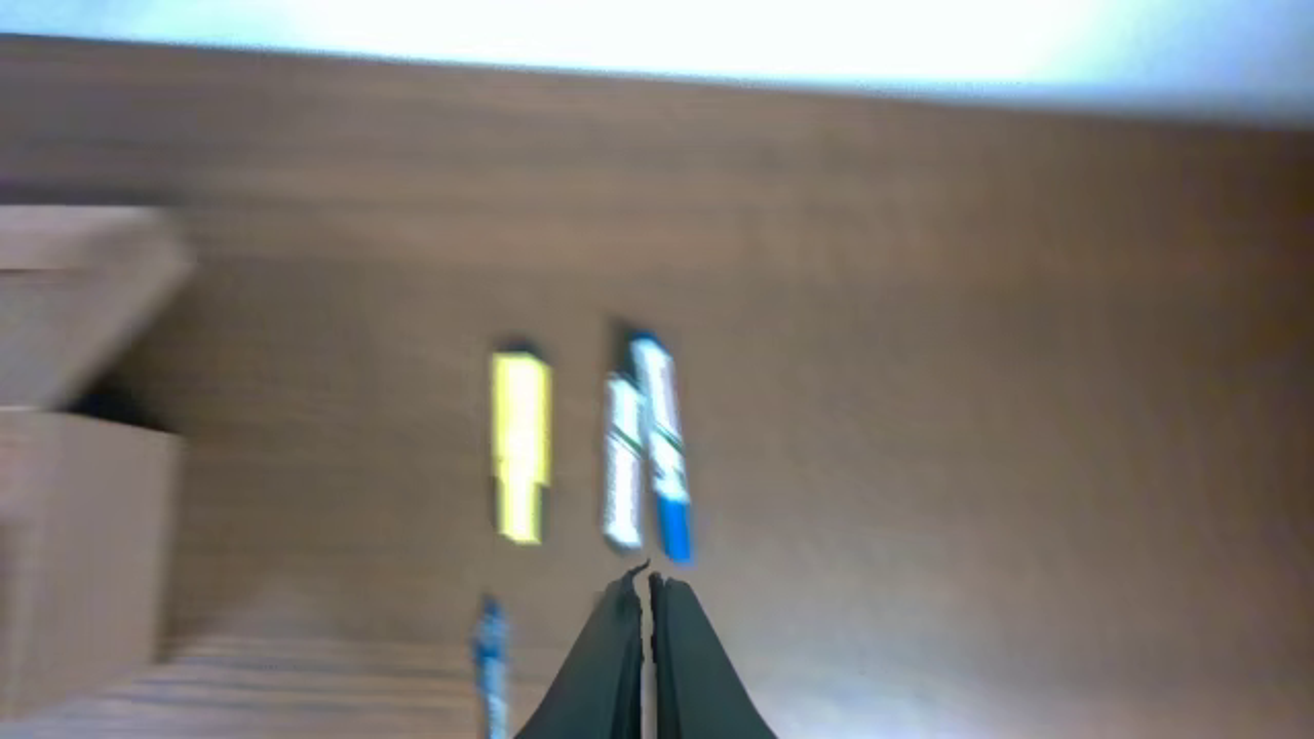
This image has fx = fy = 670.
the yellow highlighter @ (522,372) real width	3.3 cm.
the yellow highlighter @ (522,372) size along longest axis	11.7 cm.
